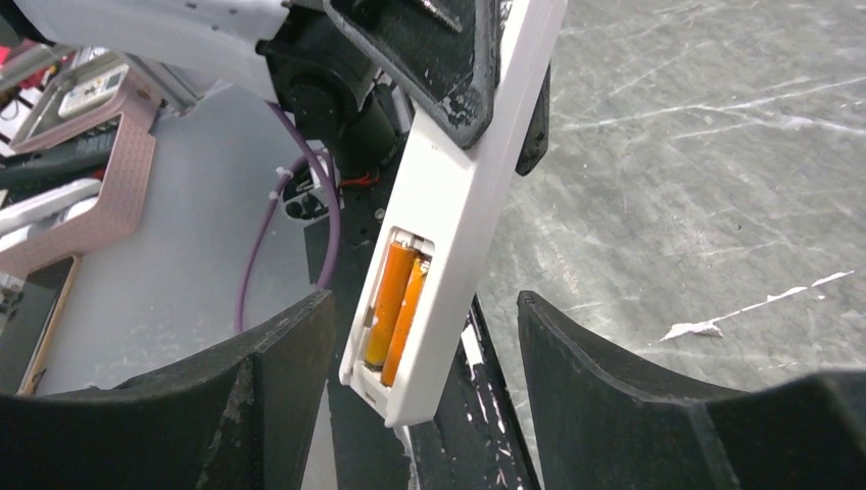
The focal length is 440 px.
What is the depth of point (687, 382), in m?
0.073
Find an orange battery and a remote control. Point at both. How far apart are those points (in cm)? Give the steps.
Orange battery: at (422, 264), depth ≈ 14.3 cm
Remote control: at (94, 91), depth ≈ 64.1 cm
Gap in the image plane ≈ 55.1 cm
Depth gap = 64.1 − 14.3 = 49.8 cm
Total distance = √(gap in the image plane² + depth gap²) = √(55.1² + 49.8²) = 74.3 cm
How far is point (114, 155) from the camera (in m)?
0.516
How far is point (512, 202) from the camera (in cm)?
36.4
